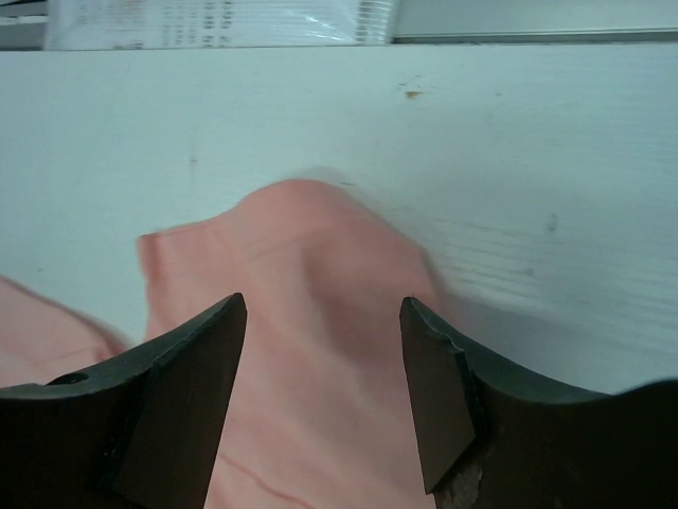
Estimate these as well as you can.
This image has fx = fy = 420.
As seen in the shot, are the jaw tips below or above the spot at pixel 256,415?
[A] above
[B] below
A
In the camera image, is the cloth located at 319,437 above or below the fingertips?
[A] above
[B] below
B
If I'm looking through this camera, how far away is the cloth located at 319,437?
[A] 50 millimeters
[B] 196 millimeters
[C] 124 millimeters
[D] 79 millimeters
B
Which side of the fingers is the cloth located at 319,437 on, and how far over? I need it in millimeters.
left 3 millimeters
